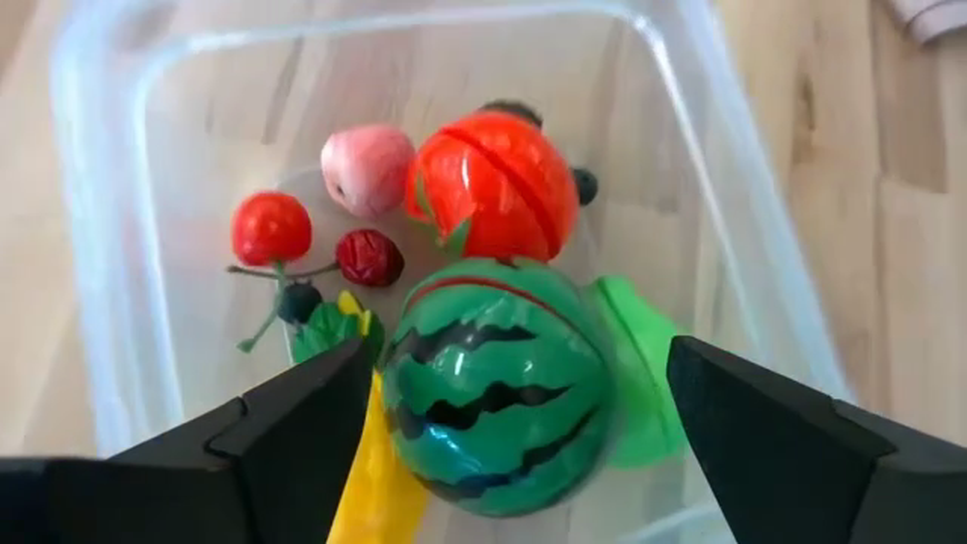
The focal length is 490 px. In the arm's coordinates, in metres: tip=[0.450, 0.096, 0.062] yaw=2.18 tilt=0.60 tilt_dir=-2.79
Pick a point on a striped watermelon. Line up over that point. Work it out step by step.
Striped watermelon: at (496, 384)
Where the gripper would land: (532, 362)
Offset right in the image ≈ -0.008 m
Offset up in the image ≈ -0.005 m
Image right, in the arm's axes = (cos(yaw), sin(yaw)) = (cos(2.18), sin(2.18)) = (-0.572, 0.820)
Image up, in the arm's axes = (-sin(yaw), cos(yaw)) = (-0.820, -0.572)
Move = offset right × image right + offset up × image up = -0.008 × (-0.572, 0.820) + (-0.005) × (-0.820, -0.572) = (0.009, -0.004) m
Target = tip + move = (0.450, 0.096) + (0.009, -0.004) = (0.459, 0.092) m
Length of the move = √(0.009² + (-0.004)²) = 0.010 m
Lined up before moving (within 0.02 m)? 0.010 < 0.02, so yes
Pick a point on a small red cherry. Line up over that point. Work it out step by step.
Small red cherry: at (271, 228)
Where the gripper would land: (532, 362)
Offset right in the image ≈ -0.071 m
Offset up in the image ≈ 0.043 m
Image right, in the arm's axes = (cos(yaw), sin(yaw)) = (cos(2.18), sin(2.18)) = (-0.572, 0.820)
Image up, in the arm's axes = (-sin(yaw), cos(yaw)) = (-0.820, -0.572)
Move = offset right × image right + offset up × image up = -0.071 × (-0.572, 0.820) + 0.043 × (-0.820, -0.572) = (0.005, -0.083) m
Target = tip + move = (0.450, 0.096) + (0.005, -0.083) = (0.455, 0.013) m
Length of the move = √(0.005² + (-0.083)²) = 0.083 m
Lined up before moving (within 0.02 m)? 0.083 ≥ 0.02, so no
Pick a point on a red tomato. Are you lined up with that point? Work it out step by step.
Red tomato: at (491, 185)
Where the gripper would land: (532, 362)
Offset right in the image ≈ -0.004 m
Offset up in the image ≈ 0.053 m
Image right, in the arm's axes = (cos(yaw), sin(yaw)) = (cos(2.18), sin(2.18)) = (-0.572, 0.820)
Image up, in the arm's axes = (-sin(yaw), cos(yaw)) = (-0.820, -0.572)
Move = offset right × image right + offset up × image up = -0.004 × (-0.572, 0.820) + 0.053 × (-0.820, -0.572) = (-0.041, -0.034) m
Target = tip + move = (0.450, 0.096) + (-0.041, -0.034) = (0.409, 0.062) m
Length of the move = √((-0.041)² + (-0.034)²) = 0.053 m
Lined up (within 0.02 m)? 0.053 ≥ 0.02, so no
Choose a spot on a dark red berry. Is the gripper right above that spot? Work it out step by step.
Dark red berry: at (370, 259)
Where the gripper would land: (532, 362)
Offset right in the image ≈ -0.041 m
Offset up in the image ≈ 0.038 m
Image right, in the arm's axes = (cos(yaw), sin(yaw)) = (cos(2.18), sin(2.18)) = (-0.572, 0.820)
Image up, in the arm's axes = (-sin(yaw), cos(yaw)) = (-0.820, -0.572)
Move = offset right × image right + offset up × image up = -0.041 × (-0.572, 0.820) + 0.038 × (-0.820, -0.572) = (-0.008, -0.055) m
Target = tip + move = (0.450, 0.096) + (-0.008, -0.055) = (0.442, 0.041) m
Length of the move = √((-0.008)² + (-0.055)²) = 0.056 m
Lined up (within 0.02 m)? 0.056 ≥ 0.02, so no
